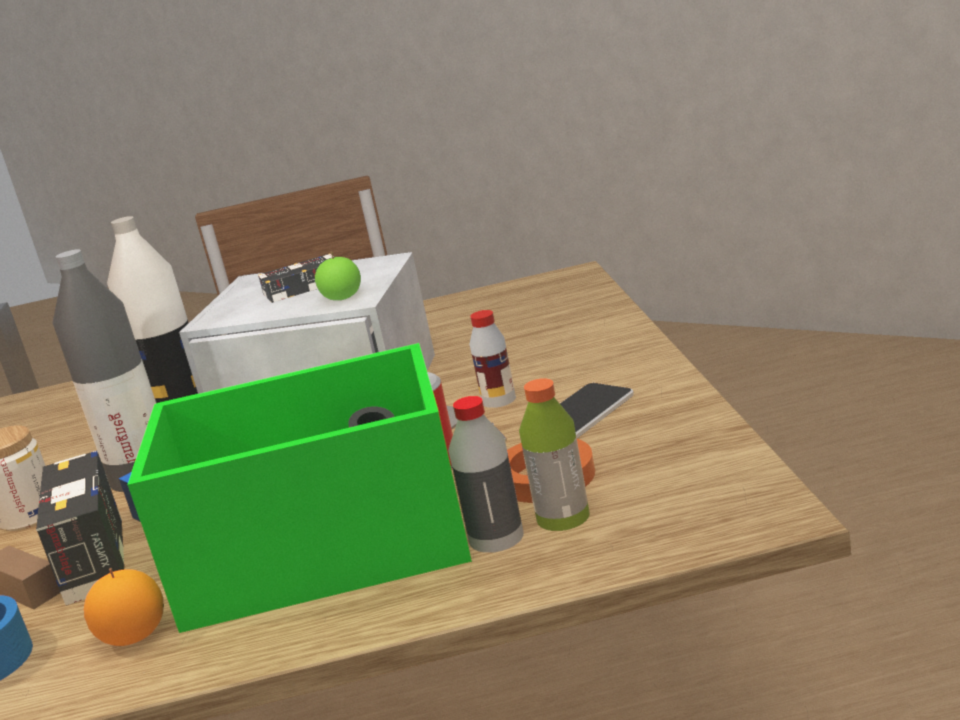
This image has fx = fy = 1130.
- Is the block at (26, 578) at a shallower depth than the bottle at (491, 361)? Reply YES or NO.
- YES
- From where this photo was taken, how far away is pixel (191, 559)? Reply in plain English.
- I'd say 3.6 ft.
- Pick the nearer of the box at (291, 279) and pixel (158, 615). Reply in plain English.
- That would be pixel (158, 615).
